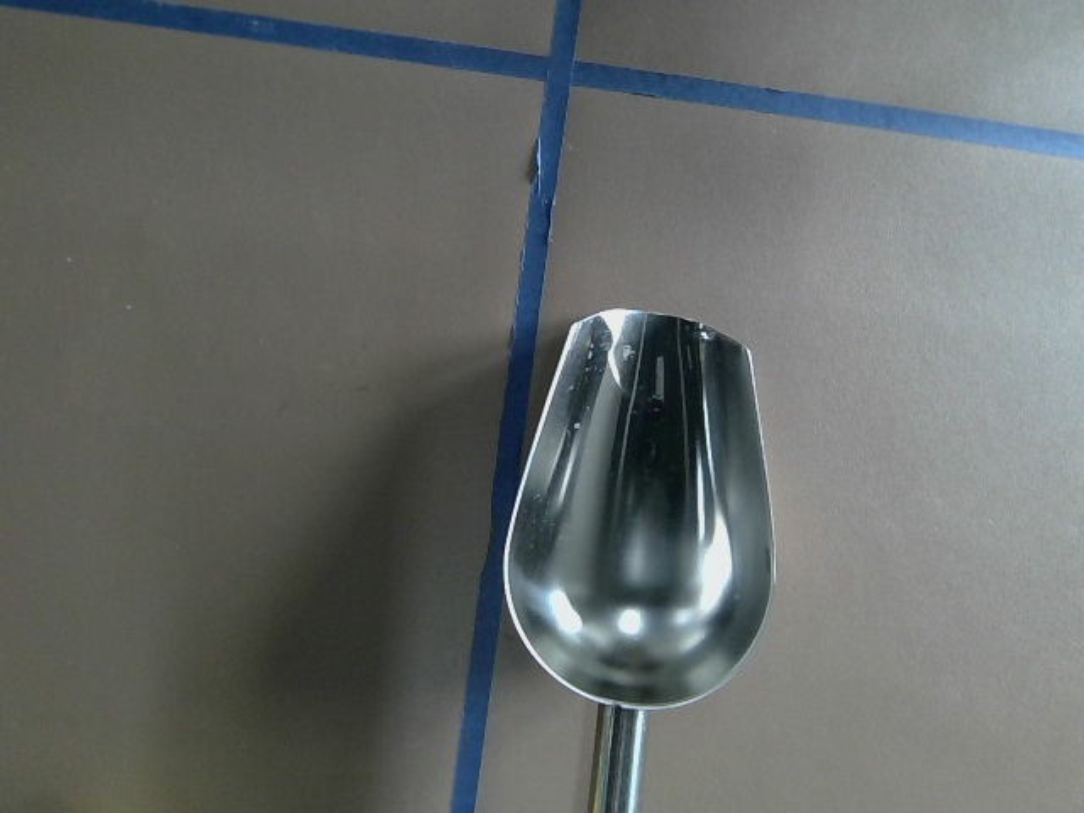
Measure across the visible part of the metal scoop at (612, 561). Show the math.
Real size ≈ 10.2 cm
Opposite edges: (505, 561), (773, 561)
Apparent size = 773 − 505 = 268 px
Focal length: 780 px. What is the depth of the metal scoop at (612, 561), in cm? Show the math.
Distance = focal length × real size ÷ apparent size = 780 × 10.2 ÷ 268 = 29.7 cm
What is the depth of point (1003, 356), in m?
0.325
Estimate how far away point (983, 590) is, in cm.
32.7
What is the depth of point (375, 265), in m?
0.314
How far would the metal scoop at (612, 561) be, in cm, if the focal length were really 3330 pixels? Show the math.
Distance = focal length × real size ÷ apparent size = 3330 × 10.2 ÷ 268 = 126.7 cm
